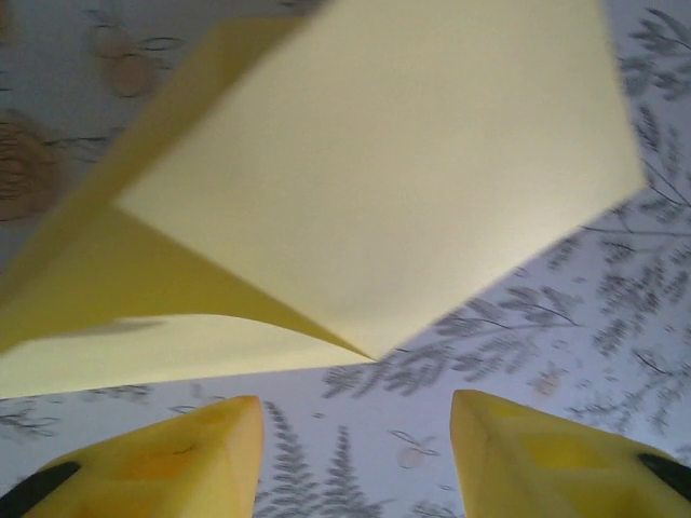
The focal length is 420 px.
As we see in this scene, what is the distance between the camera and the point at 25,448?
0.12 metres

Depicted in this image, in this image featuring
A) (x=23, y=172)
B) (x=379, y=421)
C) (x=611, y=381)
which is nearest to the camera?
(x=23, y=172)

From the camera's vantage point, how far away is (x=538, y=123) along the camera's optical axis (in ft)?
0.33

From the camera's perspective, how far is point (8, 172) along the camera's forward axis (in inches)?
4.41

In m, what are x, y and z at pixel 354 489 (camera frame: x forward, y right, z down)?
(0.151, 0.002, 0.083)

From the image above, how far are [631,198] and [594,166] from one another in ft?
0.26

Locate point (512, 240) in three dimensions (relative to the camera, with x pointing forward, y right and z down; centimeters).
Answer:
(12.5, 4.9, -0.6)

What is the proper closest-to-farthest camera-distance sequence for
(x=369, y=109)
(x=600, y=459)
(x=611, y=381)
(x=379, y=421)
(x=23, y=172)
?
1. (x=600, y=459)
2. (x=369, y=109)
3. (x=23, y=172)
4. (x=379, y=421)
5. (x=611, y=381)

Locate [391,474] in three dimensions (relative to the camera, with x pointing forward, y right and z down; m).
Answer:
(0.154, 0.016, 0.079)

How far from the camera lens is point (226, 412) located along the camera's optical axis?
81mm

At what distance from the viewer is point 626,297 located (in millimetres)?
179

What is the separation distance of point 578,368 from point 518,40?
14.0 centimetres

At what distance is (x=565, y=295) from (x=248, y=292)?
129 mm

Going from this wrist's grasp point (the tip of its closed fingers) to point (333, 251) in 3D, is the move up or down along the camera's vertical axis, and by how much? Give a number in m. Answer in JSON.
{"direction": "up", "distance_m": 0.036}

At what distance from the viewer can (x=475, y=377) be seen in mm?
161

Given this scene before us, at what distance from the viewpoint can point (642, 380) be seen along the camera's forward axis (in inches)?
7.34

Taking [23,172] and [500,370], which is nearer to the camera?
[23,172]

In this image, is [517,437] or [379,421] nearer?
[517,437]

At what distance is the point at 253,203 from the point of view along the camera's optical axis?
0.10m

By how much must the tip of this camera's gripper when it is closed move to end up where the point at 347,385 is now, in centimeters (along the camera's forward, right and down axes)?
(5.2, -0.3, 0.9)

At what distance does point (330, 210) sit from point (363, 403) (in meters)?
0.08

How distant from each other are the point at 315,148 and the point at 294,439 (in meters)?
0.10

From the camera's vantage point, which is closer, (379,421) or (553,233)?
(553,233)

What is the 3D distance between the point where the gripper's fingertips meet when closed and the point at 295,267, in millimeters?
40

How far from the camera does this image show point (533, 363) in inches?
6.62

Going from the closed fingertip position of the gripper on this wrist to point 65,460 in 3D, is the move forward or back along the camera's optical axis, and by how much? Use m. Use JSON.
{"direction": "back", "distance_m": 0.028}

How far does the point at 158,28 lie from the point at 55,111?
1.44 inches
